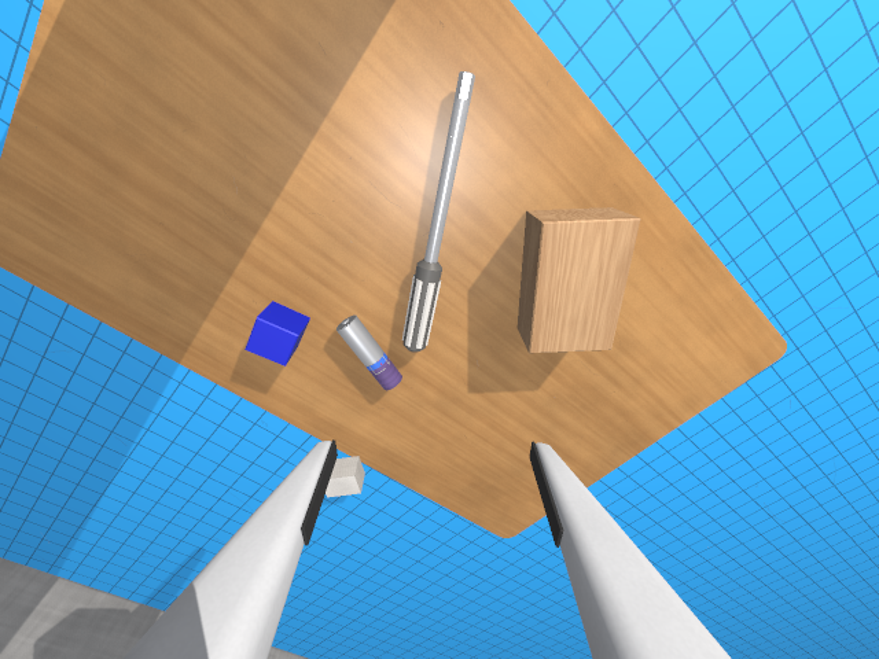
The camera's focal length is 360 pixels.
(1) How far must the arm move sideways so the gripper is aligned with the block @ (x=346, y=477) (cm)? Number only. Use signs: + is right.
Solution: -6.4
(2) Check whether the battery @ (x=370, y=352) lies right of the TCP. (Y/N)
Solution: N.
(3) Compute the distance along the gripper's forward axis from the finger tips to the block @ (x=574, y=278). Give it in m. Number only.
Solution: 0.093
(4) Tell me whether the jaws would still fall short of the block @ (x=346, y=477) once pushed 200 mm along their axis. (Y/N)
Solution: N.
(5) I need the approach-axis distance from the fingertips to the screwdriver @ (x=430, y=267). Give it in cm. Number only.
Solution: 10.9
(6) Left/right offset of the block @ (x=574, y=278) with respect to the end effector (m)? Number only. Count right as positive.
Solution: 0.068
